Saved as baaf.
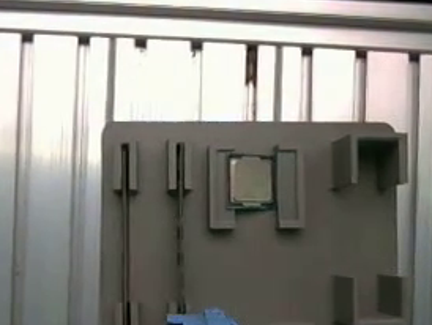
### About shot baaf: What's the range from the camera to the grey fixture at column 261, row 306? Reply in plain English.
The estimated depth of the grey fixture at column 261, row 306 from the camera is 429 mm.

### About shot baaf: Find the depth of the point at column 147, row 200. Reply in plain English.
Looking through the camera, the point at column 147, row 200 is about 428 mm away.

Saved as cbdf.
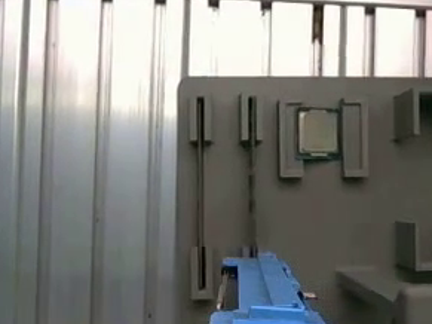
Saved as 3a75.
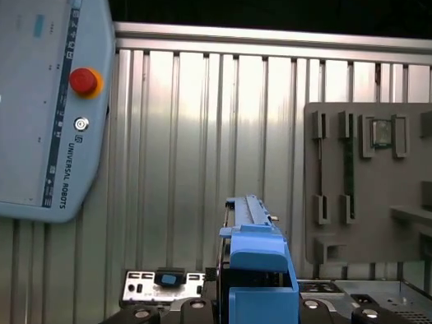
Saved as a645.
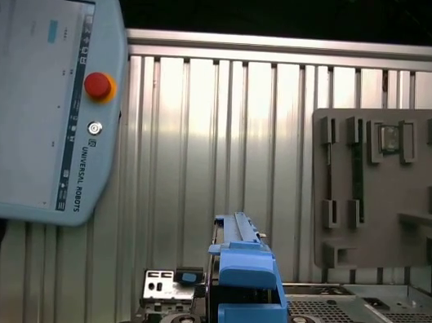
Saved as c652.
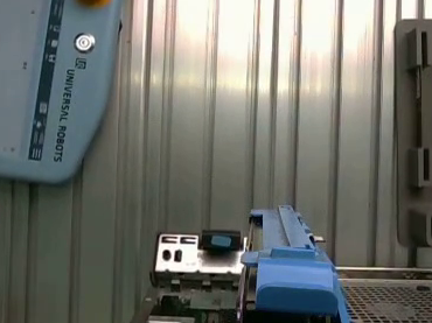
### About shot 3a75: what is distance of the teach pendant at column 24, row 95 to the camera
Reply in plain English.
The camera is separated from the teach pendant at column 24, row 95 by 401 mm.

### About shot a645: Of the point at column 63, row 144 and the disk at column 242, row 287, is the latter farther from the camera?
Nope

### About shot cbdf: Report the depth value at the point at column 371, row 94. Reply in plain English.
The point at column 371, row 94 appears at a camera distance of 438 mm.

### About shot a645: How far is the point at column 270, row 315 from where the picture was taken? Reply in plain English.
In camera coordinates, the point at column 270, row 315 has a depth of 101 mm.

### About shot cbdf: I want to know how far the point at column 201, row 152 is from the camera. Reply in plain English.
The point at column 201, row 152 sits 420 mm from the camera.

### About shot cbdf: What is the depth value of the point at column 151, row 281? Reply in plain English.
The depth of the point at column 151, row 281 is 434 mm.

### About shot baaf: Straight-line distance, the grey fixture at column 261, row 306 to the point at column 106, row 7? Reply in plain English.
A straight line from the grey fixture at column 261, row 306 to the point at column 106, row 7 would be 237 mm long.

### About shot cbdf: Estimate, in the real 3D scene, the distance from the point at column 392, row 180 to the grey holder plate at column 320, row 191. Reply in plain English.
The 3D distance between the point at column 392, row 180 and the grey holder plate at column 320, row 191 comes to 56 mm.

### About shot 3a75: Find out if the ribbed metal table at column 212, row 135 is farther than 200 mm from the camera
Yep

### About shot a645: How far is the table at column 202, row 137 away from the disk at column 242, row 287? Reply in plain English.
distance from the table at column 202, row 137 to the disk at column 242, row 287 is roughly 342 mm

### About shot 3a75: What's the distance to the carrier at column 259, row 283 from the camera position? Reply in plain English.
The estimated depth of the carrier at column 259, row 283 from the camera is 110 mm.

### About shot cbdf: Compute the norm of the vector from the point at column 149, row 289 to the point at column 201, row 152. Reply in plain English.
Taking depth into account, the point at column 149, row 289 and the point at column 201, row 152 are 109 mm apart.

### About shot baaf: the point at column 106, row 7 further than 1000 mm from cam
Nope

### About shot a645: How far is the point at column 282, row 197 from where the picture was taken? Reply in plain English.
In camera coordinates, the point at column 282, row 197 has a depth of 438 mm.

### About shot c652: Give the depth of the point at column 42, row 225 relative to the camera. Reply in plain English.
The depth at the point at column 42, row 225 is 439 mm.

